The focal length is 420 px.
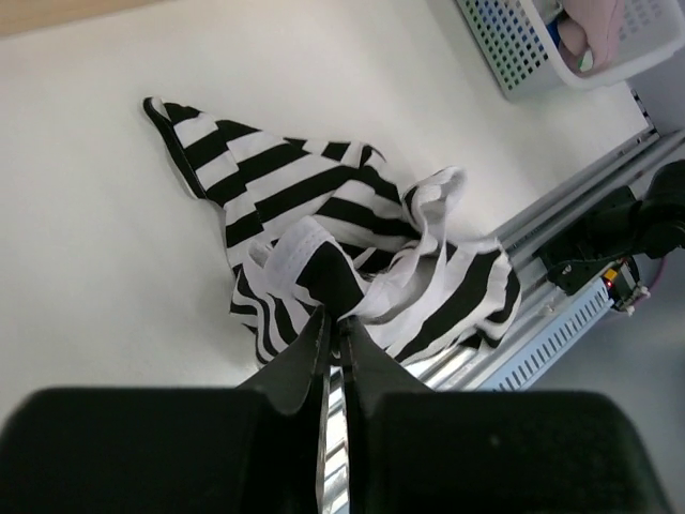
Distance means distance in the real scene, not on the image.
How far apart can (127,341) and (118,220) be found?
0.326 ft

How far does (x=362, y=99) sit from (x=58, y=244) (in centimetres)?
31.9

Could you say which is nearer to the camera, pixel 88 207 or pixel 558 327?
pixel 88 207

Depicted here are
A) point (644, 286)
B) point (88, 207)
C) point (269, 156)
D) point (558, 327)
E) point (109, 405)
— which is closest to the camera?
point (109, 405)

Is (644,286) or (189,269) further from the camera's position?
(644,286)

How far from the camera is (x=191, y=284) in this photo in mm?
355

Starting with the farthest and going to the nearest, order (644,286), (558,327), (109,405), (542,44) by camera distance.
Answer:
(644,286) > (558,327) > (542,44) > (109,405)

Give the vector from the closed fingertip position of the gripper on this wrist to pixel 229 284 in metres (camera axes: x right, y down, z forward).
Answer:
(-0.099, 0.001, 0.217)

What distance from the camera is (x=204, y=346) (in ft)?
1.15

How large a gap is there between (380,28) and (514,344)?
39.1cm

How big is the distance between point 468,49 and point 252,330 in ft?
1.42

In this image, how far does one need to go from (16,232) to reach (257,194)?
18.6 cm

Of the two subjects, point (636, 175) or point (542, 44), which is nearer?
point (542, 44)

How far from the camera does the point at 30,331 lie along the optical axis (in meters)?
0.31

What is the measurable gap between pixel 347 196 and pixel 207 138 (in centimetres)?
13.5

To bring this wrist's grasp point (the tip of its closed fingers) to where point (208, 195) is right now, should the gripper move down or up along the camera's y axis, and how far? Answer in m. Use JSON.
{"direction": "up", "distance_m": 0.076}

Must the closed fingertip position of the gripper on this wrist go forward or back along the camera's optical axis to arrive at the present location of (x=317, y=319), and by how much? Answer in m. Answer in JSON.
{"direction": "back", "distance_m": 0.026}

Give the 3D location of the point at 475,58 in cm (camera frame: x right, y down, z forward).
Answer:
(16.7, -25.7, 52.4)

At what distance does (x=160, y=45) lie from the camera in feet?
1.25

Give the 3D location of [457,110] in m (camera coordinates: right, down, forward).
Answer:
(0.136, -0.180, 0.498)

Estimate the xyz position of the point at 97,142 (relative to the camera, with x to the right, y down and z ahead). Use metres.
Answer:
(-0.207, -0.099, 0.347)

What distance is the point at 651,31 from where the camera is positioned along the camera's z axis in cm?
54.4

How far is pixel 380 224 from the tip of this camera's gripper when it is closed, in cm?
26.4

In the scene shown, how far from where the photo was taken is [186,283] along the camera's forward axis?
35.3 cm

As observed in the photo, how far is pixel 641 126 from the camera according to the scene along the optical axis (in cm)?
63.1

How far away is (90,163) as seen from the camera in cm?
34.2

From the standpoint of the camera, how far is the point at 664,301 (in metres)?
0.57
